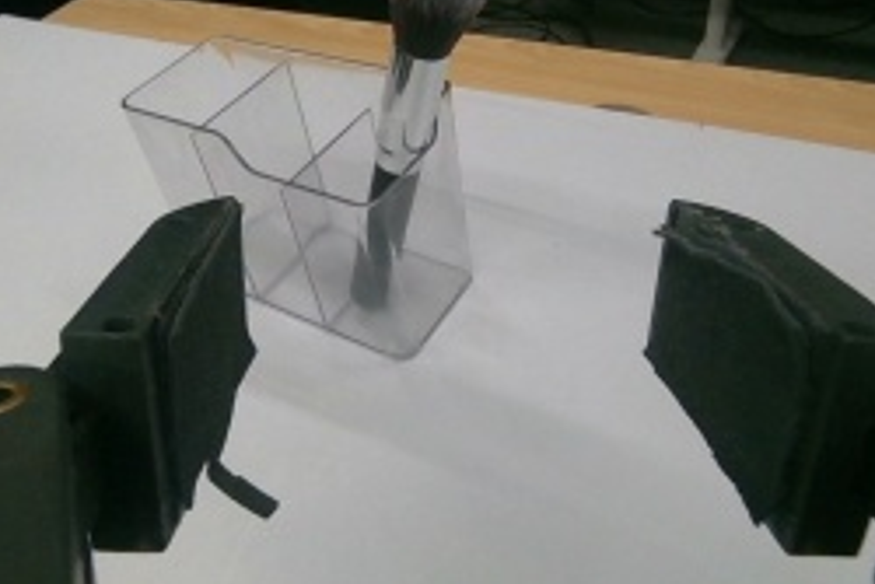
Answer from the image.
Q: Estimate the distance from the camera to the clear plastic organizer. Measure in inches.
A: 13.3 inches.
